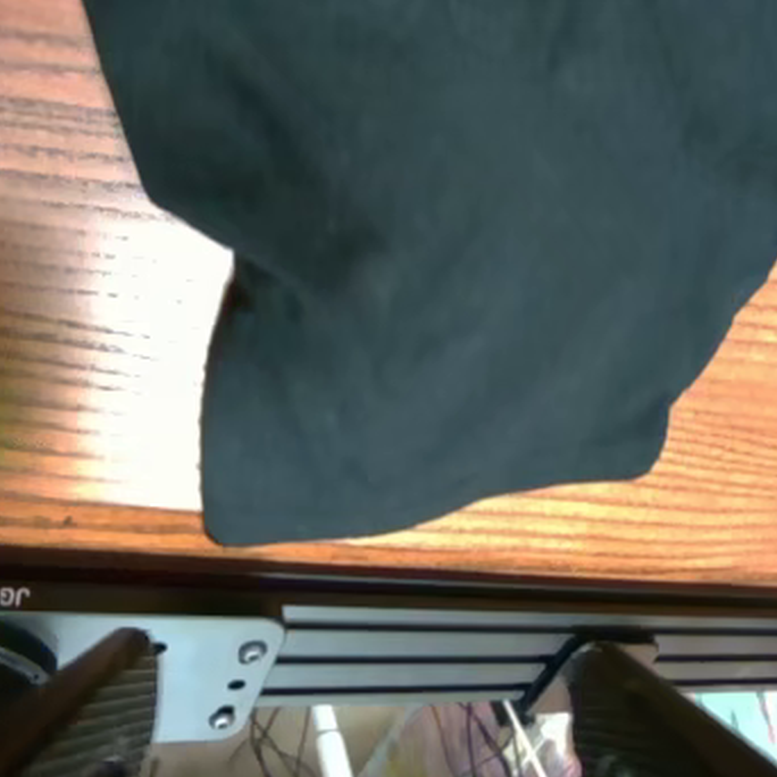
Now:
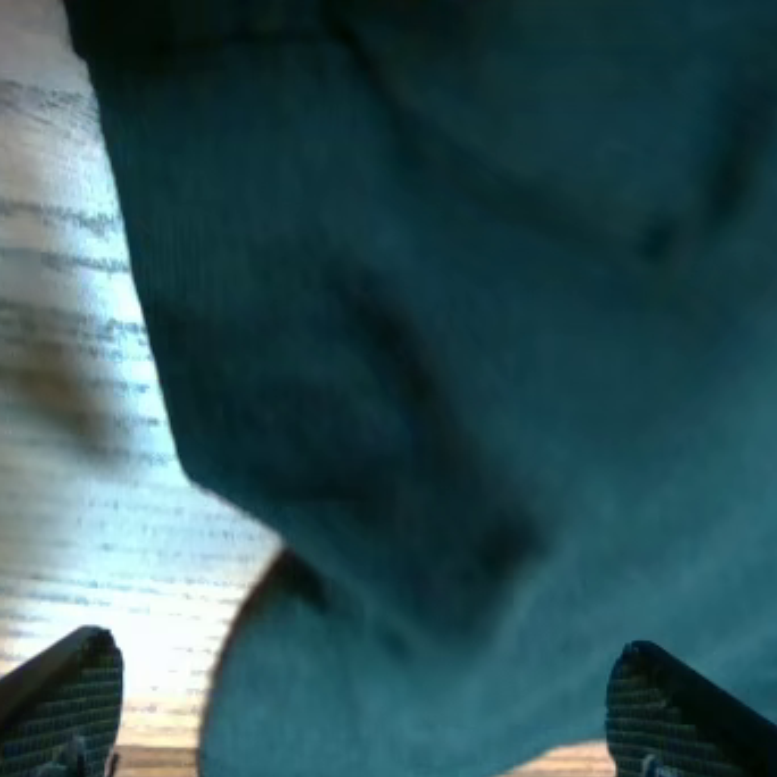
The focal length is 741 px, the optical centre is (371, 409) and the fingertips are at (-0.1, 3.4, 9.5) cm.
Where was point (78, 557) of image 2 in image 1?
[95, 305]
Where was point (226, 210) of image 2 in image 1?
[146, 27]
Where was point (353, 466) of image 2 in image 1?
[241, 174]
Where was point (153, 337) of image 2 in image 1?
[120, 118]
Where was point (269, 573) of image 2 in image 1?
[222, 308]
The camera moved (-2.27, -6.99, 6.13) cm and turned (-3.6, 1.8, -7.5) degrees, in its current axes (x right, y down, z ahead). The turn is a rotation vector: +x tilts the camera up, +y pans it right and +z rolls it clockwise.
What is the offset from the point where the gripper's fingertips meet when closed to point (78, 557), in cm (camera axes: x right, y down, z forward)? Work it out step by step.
In image 1: (95, 305)
Lens distortion: small
With the camera's turn undone = (95, 305) rotated by (3.6, -1.8, 7.5) degrees = (84, 218)
Disparity in y = 218 − 557 = -339 px
Pixels from centre = 218 − 409 = -191 px
Depth = (focal length × move down − pixels from centre × move ahead) / disparity = (741 × (-6.99) − (-191) × 6.13) / (-339) = (-5179.59 − (-1170.83)) / (-339) = -4008.76 / (-339) = 11.8 cm
Right of the camera = (x − centre x) × depth / focal length = (78 − 371) × 11.8 / 741 = -4.7 cm
Down from the camera = (y − centre y) × depth / focal length = (557 − 409) × 11.8 / 741 = 2.4 cm
Offset = (right, down, depth) − fingertips = (-4.7, 2.4, 11.8) − (-0.1, 3.4, 9.5) = (-4.6, -1.0, 2.3) cm
Between the fingers? no
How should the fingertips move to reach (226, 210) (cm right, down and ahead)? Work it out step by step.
In image 1: (146, 27)
Lens distortion: small
With the camera's turn undone = (146, 27) rotated by (3.6, -1.8, 7.5) degrees = (169, -67)
Disparity in y = -67 − 210 = -277 px
Pixels from centre = -67 − 409 = -476 px
Depth = (focal length × move down − pixels from centre × move ahead) / disparity = (741 × (-6.99) − (-476) × 6.13) / (-277) = (-5179.59 − (-2917.88)) / (-277) = -2261.71 / (-277) = 8.2 cm
Right of the camera = (x − centre x) × depth / focal length = (226 − 371) × 8.2 / 741 = -1.6 cm
Down from the camera = (y − centre y) × depth / focal length = (210 − 409) × 8.2 / 741 = -2.2 cm
Offset = (right, down, depth) − fingertips = (-1.6, -2.2, 8.2) − (-0.1, 3.4, 9.5) = (-1.5, -5.6, -1.3) cm
Between the fingers? no
